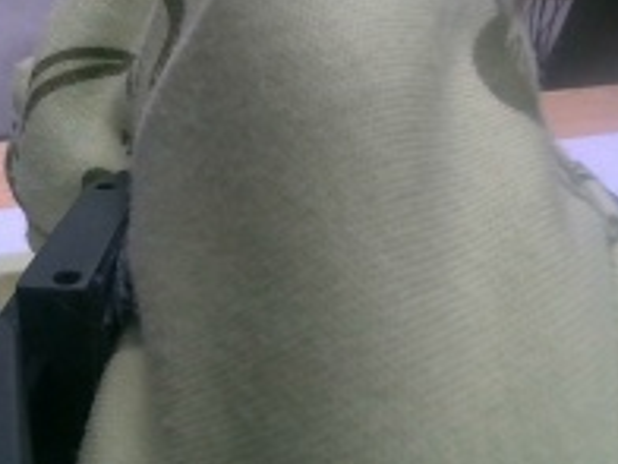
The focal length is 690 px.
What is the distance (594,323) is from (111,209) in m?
0.06

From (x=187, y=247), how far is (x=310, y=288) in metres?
0.01

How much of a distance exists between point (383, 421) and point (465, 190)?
0.02 meters

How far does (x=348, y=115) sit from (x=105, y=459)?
4.1 cm

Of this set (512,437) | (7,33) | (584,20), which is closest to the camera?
(512,437)

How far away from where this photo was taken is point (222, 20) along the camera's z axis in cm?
6.4

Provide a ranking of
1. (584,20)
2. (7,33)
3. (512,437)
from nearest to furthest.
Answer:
(512,437), (584,20), (7,33)

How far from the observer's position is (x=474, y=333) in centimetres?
5.8

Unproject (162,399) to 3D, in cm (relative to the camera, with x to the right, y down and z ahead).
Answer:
(-1.4, 1.6, 6.6)

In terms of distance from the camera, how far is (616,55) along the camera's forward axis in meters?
1.36

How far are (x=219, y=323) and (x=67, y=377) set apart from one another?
25 millimetres

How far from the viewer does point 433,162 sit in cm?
6.1

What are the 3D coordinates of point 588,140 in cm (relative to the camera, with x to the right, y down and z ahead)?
(22.4, -7.4, 56.5)

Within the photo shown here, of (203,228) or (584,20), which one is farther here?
(584,20)

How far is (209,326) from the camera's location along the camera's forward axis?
0.07 metres

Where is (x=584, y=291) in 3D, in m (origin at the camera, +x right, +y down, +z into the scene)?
(0.025, 0.005, 0.064)

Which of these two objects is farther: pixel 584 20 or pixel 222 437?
pixel 584 20

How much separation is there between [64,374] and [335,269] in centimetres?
3.9

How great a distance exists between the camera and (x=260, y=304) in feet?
0.20

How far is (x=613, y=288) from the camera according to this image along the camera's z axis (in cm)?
6.9

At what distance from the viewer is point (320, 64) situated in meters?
0.06

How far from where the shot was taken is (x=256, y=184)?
0.204ft
